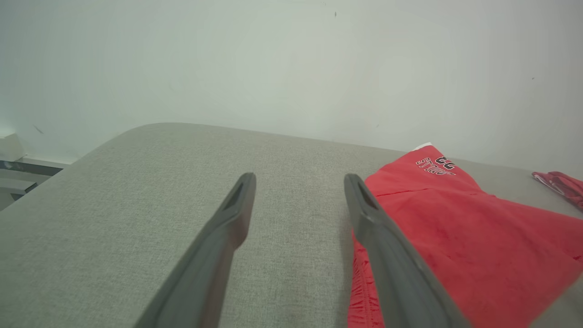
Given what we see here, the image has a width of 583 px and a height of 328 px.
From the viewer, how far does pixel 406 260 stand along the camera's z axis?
0.212 ft

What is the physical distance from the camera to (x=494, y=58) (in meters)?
0.55

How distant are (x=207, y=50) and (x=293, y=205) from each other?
49.9cm

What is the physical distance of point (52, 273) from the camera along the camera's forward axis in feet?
0.58

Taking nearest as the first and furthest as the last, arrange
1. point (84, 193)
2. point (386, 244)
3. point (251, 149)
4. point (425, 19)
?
point (386, 244) < point (84, 193) < point (251, 149) < point (425, 19)

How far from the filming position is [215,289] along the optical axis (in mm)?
66

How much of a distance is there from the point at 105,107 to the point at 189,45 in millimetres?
327

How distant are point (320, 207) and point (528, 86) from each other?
754 mm

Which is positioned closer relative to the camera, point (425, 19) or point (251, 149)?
point (251, 149)

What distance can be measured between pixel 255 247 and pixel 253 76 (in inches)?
19.53

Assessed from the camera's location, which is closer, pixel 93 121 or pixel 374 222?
pixel 374 222

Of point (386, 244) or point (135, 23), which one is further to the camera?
point (135, 23)

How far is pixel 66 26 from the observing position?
51.4 cm

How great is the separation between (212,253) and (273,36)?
1.941 feet

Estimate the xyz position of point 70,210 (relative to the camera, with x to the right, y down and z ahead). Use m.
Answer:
(-0.247, 0.041, 0.235)

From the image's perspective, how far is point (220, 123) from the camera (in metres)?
0.65

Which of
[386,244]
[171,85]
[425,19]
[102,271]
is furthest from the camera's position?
[171,85]

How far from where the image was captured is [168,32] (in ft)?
1.74

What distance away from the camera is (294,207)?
26.9cm

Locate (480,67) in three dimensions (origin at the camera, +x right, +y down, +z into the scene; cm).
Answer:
(49.7, -28.2, 56.1)

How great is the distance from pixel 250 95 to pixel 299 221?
46.4 centimetres

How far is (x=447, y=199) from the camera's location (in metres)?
0.23

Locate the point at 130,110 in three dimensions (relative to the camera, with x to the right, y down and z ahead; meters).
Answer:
(-0.473, -0.186, 0.631)
